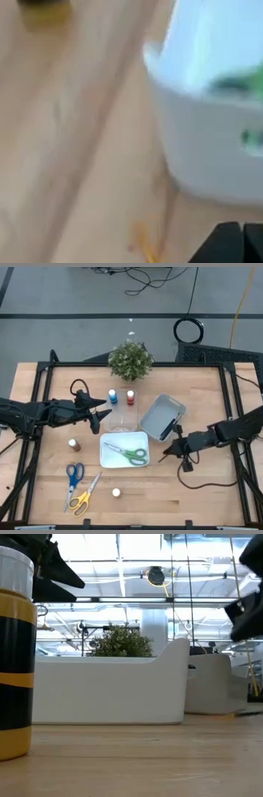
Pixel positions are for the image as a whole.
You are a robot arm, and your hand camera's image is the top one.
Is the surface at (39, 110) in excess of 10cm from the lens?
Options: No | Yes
Yes
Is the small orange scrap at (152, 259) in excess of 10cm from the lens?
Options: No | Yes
Yes
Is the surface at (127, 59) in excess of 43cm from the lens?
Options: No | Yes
No
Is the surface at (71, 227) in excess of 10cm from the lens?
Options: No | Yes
Yes
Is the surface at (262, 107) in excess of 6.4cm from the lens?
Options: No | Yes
Yes
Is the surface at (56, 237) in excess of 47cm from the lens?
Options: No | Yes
No
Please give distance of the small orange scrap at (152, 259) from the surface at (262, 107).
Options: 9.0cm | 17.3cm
9.0cm
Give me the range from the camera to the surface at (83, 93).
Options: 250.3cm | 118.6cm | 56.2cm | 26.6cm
26.6cm
